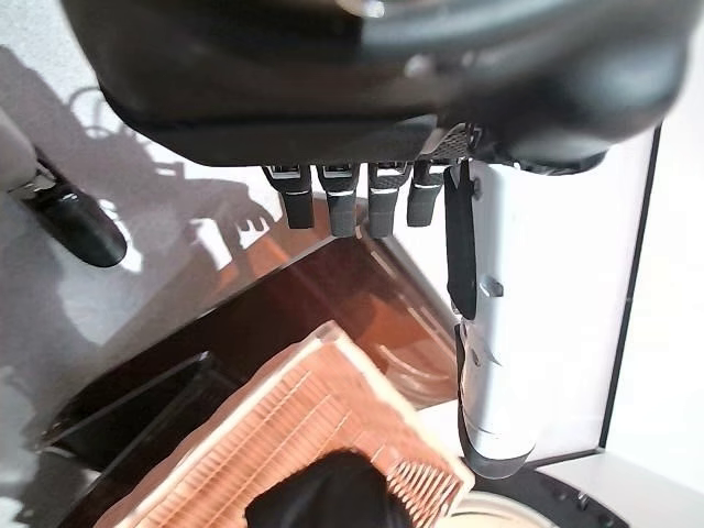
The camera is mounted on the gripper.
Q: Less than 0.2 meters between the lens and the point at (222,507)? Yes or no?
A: no
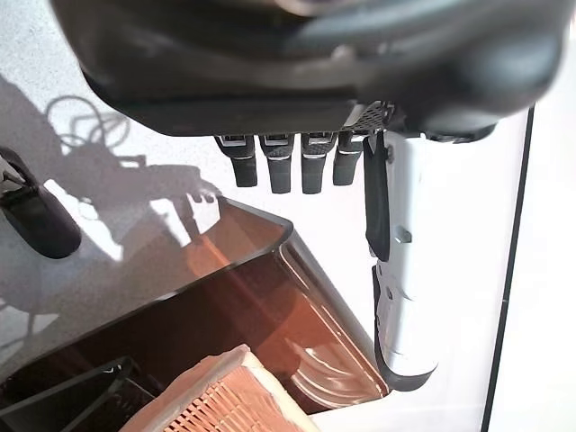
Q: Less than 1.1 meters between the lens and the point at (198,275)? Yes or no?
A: yes
